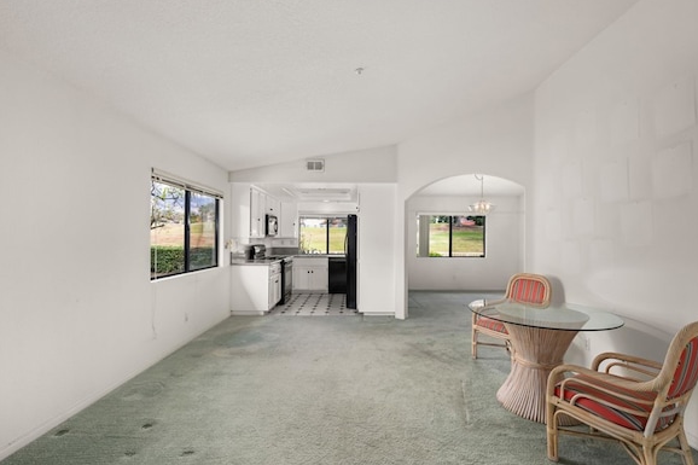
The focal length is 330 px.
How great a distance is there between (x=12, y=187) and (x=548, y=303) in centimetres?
435

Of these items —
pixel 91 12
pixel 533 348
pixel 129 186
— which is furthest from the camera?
pixel 129 186

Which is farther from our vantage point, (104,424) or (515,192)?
(515,192)

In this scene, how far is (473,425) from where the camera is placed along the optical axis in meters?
2.26

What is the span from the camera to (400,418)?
2367 mm

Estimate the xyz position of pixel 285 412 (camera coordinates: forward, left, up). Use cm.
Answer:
(246, 47, -134)

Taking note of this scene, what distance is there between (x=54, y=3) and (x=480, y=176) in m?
6.36

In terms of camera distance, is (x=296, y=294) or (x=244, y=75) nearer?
(x=244, y=75)

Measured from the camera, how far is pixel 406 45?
243 cm

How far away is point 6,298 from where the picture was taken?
198cm

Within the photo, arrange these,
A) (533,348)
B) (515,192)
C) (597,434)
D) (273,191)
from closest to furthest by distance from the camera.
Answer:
(597,434)
(533,348)
(273,191)
(515,192)

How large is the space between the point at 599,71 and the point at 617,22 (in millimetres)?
366

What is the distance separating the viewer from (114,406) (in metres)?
2.54

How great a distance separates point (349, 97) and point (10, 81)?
2326 mm

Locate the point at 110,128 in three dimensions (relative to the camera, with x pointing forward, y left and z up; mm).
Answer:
(2823, 1961, 853)

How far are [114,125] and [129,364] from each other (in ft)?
6.89

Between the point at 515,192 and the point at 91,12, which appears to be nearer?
the point at 91,12

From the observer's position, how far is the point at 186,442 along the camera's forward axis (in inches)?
82.1

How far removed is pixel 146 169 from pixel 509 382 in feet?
12.5

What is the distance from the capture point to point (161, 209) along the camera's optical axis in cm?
373

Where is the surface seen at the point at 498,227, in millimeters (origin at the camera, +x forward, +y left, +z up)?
(8506, -3837, 118)

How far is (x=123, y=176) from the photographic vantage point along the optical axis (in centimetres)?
300

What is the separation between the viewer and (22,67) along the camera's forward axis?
6.82ft
